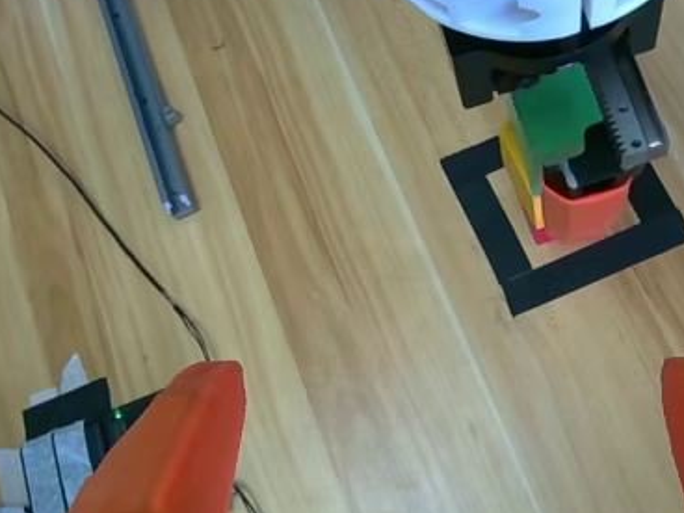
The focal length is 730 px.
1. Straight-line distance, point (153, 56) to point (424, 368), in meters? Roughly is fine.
0.27m
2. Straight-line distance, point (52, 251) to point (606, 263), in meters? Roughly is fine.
0.33m
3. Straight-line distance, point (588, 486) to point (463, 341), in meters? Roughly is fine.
0.10m
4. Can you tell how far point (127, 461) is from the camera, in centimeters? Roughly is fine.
11cm
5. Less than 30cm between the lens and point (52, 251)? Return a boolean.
false
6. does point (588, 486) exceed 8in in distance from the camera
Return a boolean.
true
